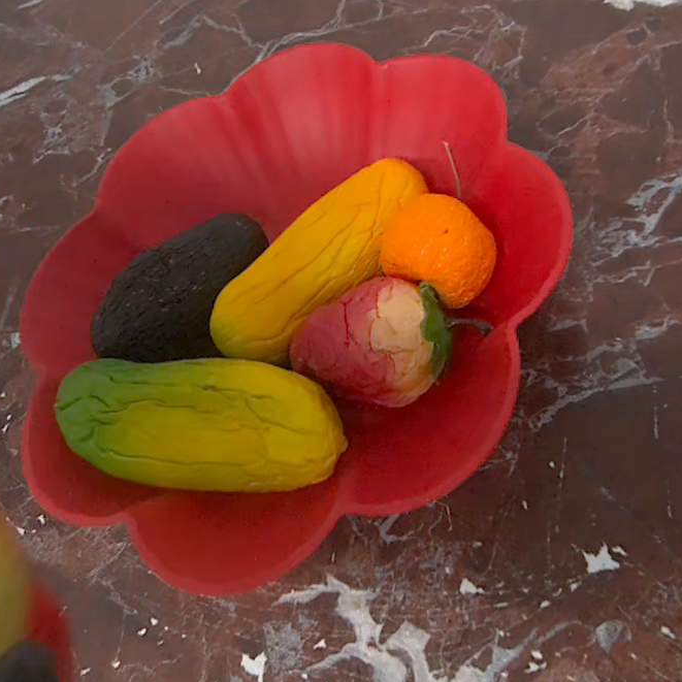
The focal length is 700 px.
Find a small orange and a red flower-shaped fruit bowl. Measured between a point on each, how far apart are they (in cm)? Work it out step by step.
Small orange: at (436, 248), depth ≈ 28.8 cm
Red flower-shaped fruit bowl: at (327, 109), depth ≈ 37.4 cm
Gap in the image plane ≈ 9.0 cm
Depth gap = 37.4 - 28.8 = 8.6 cm
Distance = √(gap in the image plane² + depth gap²) = √(9.0² + 8.6²) = 12.4 cm
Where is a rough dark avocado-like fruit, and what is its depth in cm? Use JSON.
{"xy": [155, 312], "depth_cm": 31.7}
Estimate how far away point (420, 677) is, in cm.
25.6
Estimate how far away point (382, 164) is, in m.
0.328
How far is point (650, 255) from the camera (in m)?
0.315
